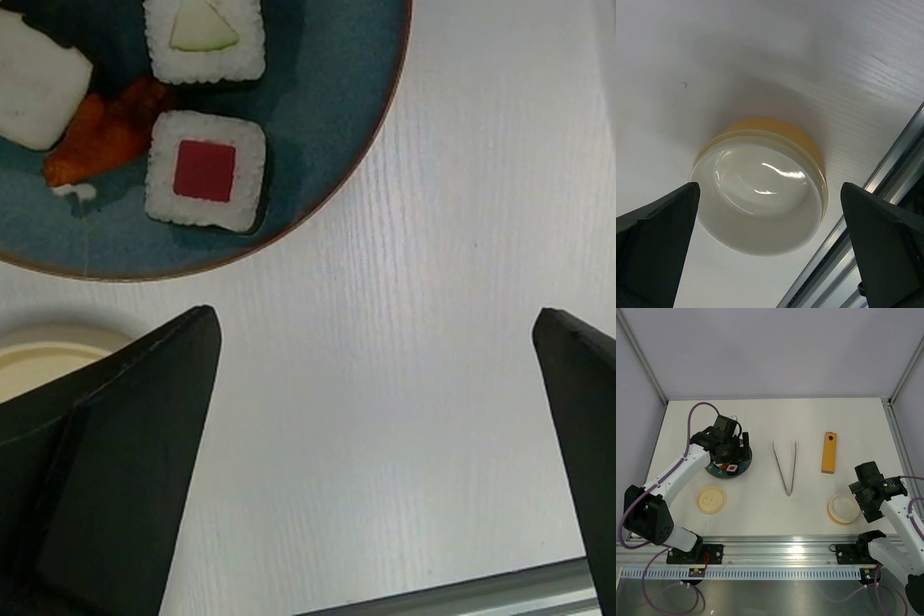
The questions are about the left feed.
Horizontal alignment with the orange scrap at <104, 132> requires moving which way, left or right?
Left
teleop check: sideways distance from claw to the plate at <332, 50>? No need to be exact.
Left by 2 centimeters
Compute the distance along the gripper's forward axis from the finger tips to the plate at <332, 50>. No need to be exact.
13 centimeters
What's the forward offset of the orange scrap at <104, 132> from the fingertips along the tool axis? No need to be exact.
9 centimeters
